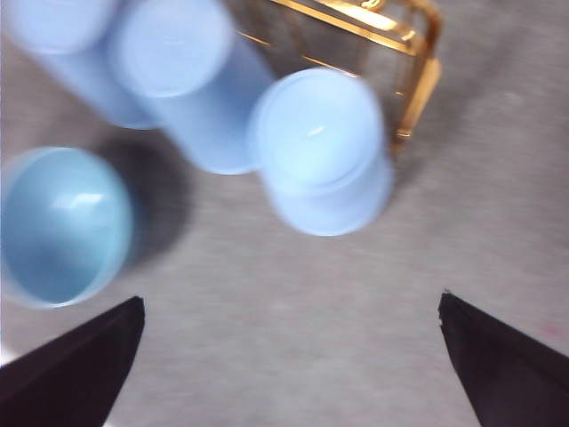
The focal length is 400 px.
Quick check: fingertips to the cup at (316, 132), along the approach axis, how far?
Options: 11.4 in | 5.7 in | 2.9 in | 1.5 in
2.9 in
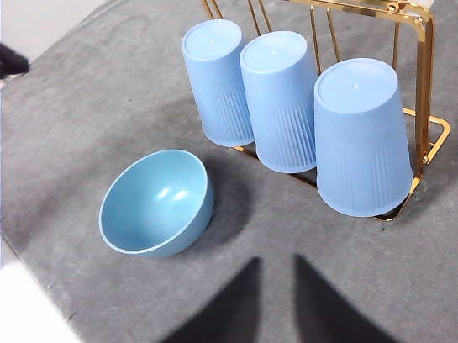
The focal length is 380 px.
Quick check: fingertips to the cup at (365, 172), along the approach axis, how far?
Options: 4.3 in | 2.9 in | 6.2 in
6.2 in
